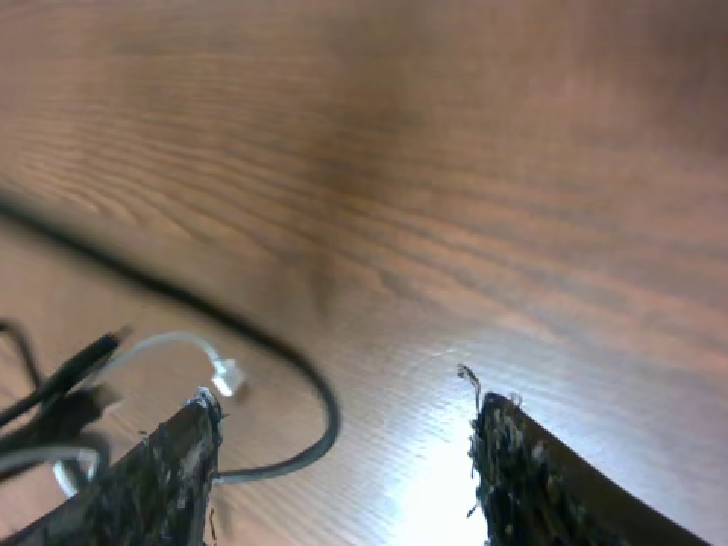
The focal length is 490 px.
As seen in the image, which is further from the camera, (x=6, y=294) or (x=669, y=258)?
(x=6, y=294)

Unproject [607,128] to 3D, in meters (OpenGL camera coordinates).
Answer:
(0.108, 0.064, -0.225)

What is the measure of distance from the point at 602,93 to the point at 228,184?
0.784ft

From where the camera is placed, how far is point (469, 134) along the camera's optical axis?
0.844ft

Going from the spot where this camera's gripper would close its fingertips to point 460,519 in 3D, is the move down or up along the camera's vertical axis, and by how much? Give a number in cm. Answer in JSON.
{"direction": "down", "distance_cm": 9.4}

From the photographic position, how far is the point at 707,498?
20.7 centimetres

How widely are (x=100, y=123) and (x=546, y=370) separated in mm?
424

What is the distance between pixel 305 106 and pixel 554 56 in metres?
0.148

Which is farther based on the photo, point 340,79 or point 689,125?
point 340,79

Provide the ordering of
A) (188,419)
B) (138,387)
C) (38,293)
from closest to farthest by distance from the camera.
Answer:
(188,419), (138,387), (38,293)

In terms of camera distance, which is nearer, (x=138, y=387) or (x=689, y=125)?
(x=689, y=125)

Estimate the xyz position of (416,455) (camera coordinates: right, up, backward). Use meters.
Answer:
(0.028, -0.101, -0.274)

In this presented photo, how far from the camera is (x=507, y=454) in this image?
3.16 inches

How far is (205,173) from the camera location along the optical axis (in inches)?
14.21

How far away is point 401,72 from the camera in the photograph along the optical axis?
277 mm

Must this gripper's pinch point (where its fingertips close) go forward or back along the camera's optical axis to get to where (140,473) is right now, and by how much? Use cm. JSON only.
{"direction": "back", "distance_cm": 2.5}

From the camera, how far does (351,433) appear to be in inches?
11.63

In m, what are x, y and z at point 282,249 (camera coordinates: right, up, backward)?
(-0.054, 0.015, -0.322)

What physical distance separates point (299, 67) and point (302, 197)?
8.5 centimetres

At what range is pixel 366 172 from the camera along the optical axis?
0.947 feet

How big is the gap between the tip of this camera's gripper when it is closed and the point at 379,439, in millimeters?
201

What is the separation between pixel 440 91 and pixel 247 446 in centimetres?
26.1

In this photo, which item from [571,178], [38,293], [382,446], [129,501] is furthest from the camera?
[38,293]

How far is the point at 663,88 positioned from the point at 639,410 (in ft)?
0.450

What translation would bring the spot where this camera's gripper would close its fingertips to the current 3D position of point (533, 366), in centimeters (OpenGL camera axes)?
(8.7, -1.0, -14.7)

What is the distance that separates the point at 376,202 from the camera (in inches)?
11.22

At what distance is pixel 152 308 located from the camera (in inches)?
15.55
